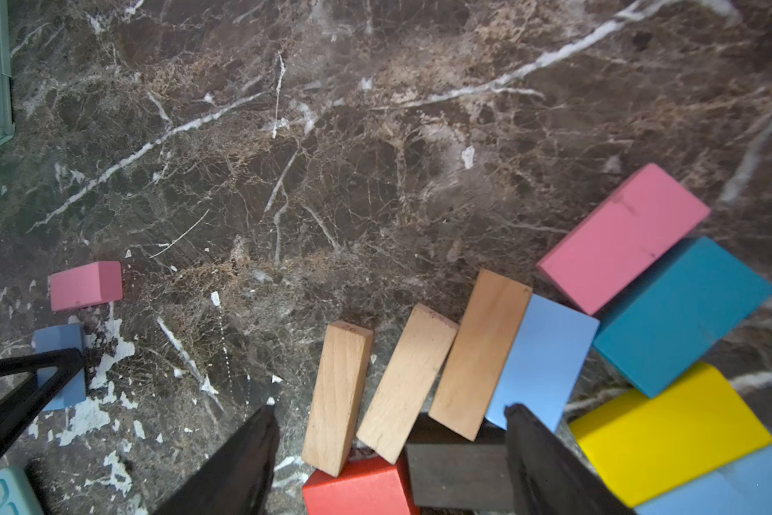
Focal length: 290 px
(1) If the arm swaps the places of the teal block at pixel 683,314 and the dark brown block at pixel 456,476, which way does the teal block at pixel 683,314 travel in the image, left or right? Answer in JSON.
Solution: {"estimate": "left"}
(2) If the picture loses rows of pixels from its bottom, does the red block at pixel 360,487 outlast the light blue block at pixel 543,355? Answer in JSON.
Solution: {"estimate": "no"}
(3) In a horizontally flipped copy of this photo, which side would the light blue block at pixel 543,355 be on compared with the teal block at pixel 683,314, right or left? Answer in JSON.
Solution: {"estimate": "right"}
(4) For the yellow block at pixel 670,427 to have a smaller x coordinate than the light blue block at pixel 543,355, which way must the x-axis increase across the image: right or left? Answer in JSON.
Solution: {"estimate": "left"}
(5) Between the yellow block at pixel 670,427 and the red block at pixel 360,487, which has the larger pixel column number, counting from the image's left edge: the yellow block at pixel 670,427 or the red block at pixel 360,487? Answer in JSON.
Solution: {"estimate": "the yellow block"}
